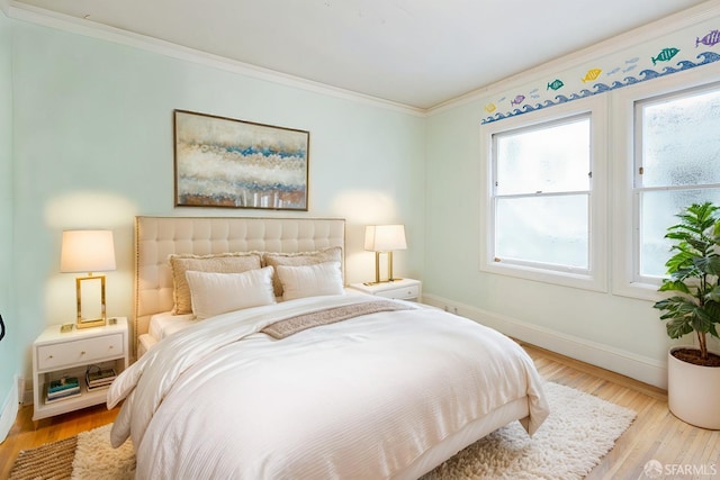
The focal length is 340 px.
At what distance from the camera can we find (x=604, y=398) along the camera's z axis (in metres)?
2.45

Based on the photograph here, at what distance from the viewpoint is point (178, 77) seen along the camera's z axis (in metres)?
2.83

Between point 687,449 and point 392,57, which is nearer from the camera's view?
point 687,449

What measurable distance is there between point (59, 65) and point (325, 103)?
215 cm

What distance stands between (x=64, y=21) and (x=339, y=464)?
3.28 metres

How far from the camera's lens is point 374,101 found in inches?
157

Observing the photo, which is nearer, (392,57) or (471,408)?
(471,408)

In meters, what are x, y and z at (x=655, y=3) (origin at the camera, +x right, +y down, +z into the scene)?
(1.95, -1.56, 2.27)

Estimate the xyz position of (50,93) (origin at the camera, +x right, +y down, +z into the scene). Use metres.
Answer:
(-2.16, -1.02, 2.39)

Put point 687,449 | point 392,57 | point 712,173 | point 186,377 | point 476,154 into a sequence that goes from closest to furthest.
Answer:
1. point 186,377
2. point 687,449
3. point 712,173
4. point 392,57
5. point 476,154

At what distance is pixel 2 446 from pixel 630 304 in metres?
4.28

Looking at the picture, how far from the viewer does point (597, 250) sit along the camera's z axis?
2.88 m

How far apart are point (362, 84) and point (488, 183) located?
5.65ft

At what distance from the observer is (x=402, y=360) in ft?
5.22

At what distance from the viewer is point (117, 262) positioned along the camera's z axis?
2646 millimetres

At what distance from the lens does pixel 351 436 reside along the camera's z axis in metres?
1.21

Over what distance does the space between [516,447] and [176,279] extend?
8.20ft

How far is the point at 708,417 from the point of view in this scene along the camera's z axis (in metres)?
2.07

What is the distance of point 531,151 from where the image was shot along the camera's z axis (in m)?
3.49

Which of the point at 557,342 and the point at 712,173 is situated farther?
the point at 557,342

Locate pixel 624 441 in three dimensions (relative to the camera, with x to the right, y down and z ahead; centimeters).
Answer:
(153, 116, 198)

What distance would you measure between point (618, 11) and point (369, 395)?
2956 millimetres

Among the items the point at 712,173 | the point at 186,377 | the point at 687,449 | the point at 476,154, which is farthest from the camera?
the point at 476,154
